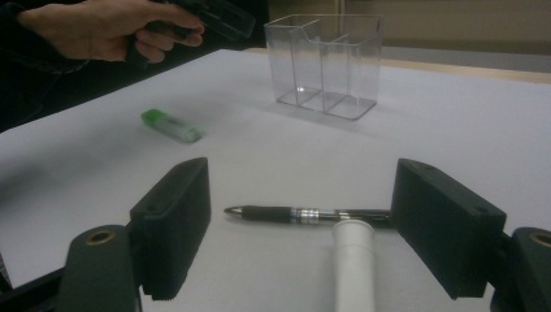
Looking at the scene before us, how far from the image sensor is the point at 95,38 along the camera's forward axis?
1.020 feet

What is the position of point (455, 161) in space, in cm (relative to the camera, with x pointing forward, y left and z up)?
(24.7, -15.9, -0.5)

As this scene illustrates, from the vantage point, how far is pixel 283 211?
216 millimetres

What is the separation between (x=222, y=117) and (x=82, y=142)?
0.19m

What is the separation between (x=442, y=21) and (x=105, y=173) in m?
1.71

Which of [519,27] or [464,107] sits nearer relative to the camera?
[464,107]

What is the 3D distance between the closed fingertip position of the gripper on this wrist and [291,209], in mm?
110

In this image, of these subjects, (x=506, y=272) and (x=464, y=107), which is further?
(x=464, y=107)

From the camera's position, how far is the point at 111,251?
0.06m

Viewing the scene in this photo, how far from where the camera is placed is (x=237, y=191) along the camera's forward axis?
0.25 meters

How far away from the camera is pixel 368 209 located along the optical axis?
209 mm

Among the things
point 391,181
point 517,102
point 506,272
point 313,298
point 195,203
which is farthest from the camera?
point 517,102

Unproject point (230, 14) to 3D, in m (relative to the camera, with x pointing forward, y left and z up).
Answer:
(0.321, 0.051, 0.161)

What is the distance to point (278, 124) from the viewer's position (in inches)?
13.63

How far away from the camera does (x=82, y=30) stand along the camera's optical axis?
11.84 inches

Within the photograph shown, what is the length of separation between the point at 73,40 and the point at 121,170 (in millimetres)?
151

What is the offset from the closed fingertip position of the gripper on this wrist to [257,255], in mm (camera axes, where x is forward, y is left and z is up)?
(84, 21, -63)

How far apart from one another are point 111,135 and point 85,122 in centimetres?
8.5

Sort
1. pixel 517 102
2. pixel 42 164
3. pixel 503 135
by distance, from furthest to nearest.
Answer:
pixel 42 164, pixel 517 102, pixel 503 135

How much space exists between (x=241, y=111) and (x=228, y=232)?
0.21m

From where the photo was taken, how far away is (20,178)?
1.048 ft

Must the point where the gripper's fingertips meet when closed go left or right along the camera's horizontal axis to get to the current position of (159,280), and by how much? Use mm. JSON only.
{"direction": "left", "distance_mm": 37}

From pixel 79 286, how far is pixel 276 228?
0.17m

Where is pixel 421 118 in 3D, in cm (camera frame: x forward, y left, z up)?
(31.2, -16.2, 4.1)

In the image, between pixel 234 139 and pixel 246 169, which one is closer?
pixel 246 169

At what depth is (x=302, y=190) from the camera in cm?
24.4

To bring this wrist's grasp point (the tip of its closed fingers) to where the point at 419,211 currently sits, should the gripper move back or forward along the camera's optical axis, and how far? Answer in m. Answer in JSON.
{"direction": "back", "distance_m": 0.028}
